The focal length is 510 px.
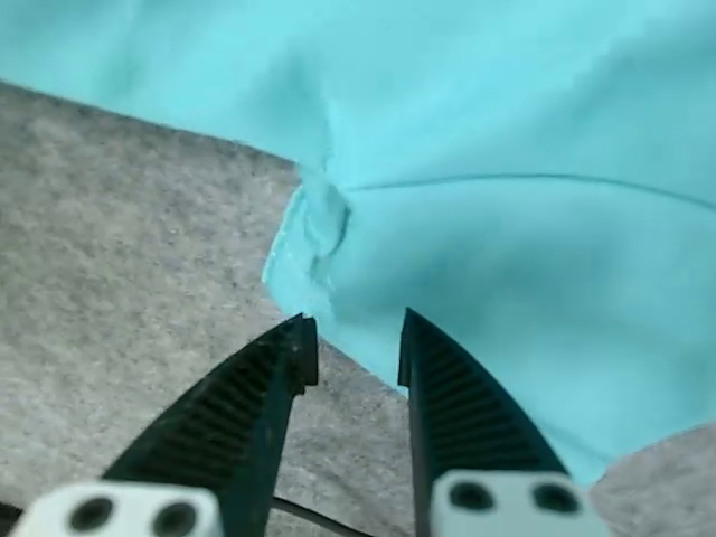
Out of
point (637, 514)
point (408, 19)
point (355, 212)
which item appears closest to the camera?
point (408, 19)

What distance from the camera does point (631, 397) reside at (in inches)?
5.65

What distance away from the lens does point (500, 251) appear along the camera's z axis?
0.405ft

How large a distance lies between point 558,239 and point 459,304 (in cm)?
2.9

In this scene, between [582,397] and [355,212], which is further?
[582,397]

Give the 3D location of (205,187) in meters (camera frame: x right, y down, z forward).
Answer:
(-0.037, -0.019, 0.130)

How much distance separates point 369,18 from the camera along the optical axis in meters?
0.102

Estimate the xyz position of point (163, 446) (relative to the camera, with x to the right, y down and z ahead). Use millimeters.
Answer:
(-32, 31, 87)

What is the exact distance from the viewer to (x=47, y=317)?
15.9 centimetres

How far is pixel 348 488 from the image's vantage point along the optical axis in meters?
0.193

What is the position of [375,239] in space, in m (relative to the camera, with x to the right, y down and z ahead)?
(0.006, -0.005, 0.123)

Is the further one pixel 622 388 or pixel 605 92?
pixel 622 388

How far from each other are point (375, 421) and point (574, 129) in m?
0.110

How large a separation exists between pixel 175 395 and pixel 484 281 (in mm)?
111

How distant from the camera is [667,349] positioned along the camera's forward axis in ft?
0.447

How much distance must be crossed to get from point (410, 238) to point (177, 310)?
0.076 m

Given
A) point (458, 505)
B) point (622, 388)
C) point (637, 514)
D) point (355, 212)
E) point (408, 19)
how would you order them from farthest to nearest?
1. point (637, 514)
2. point (622, 388)
3. point (355, 212)
4. point (408, 19)
5. point (458, 505)

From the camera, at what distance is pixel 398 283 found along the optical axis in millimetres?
129

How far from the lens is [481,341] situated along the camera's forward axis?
0.137m

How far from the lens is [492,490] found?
7.6 cm

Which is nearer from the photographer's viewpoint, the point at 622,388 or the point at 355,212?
the point at 355,212

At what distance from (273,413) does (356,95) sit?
0.069 metres

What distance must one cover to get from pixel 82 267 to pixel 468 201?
0.110 metres
